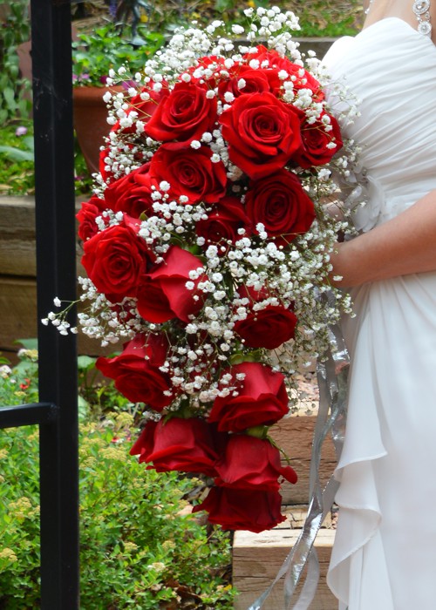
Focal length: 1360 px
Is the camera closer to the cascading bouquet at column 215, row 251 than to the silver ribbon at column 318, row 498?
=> yes
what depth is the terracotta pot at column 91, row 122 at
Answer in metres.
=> Measured from the camera, the terracotta pot at column 91, row 122 is 2.64 m away.
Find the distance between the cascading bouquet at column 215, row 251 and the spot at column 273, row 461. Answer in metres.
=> The estimated distance from the spot at column 273, row 461 to the cascading bouquet at column 215, row 251 is 0.22 m.
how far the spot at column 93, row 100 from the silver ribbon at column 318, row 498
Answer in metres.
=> The vector from the spot at column 93, row 100 to the silver ribbon at column 318, row 498 has a length of 1.31 m.
